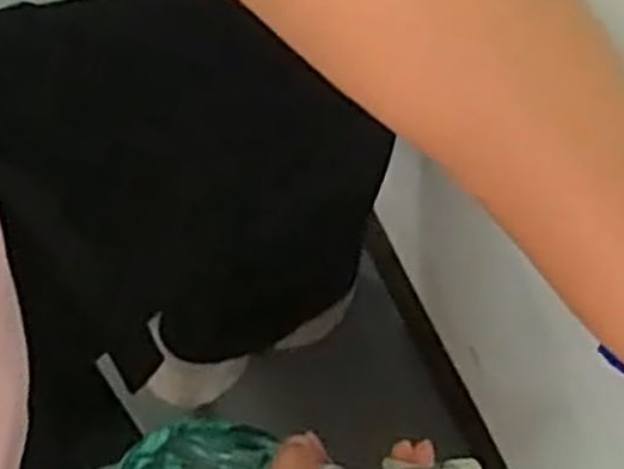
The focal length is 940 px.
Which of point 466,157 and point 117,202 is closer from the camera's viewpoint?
point 466,157

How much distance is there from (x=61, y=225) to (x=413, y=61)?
285 millimetres

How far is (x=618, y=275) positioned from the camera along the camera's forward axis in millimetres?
292

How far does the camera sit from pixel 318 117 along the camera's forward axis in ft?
2.05

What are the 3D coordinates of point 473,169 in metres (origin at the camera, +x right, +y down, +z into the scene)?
(0.052, -0.021, 0.298)

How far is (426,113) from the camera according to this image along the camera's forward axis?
0.29m

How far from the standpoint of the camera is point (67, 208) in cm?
52.0

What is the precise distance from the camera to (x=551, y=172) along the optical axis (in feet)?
0.94

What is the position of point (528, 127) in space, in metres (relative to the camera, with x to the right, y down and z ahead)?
(0.067, -0.033, 0.284)

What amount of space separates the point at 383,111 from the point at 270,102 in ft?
1.07

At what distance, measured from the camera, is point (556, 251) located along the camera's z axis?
0.30m

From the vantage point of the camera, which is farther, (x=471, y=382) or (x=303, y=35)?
(x=471, y=382)

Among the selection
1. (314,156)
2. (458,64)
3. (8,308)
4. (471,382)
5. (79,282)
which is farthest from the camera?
(471,382)

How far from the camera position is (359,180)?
2.057 ft

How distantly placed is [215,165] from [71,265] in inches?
4.37

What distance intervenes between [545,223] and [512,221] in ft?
0.04

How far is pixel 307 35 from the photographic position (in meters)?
0.29

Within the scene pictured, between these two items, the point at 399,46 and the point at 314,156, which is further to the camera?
the point at 314,156

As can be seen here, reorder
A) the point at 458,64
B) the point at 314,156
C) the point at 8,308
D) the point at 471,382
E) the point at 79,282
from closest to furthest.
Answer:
the point at 458,64, the point at 8,308, the point at 79,282, the point at 314,156, the point at 471,382

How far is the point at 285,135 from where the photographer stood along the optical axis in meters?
0.62

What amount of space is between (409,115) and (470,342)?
0.60 metres

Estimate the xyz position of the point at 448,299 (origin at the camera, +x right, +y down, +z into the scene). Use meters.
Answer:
(0.127, 0.060, 0.867)
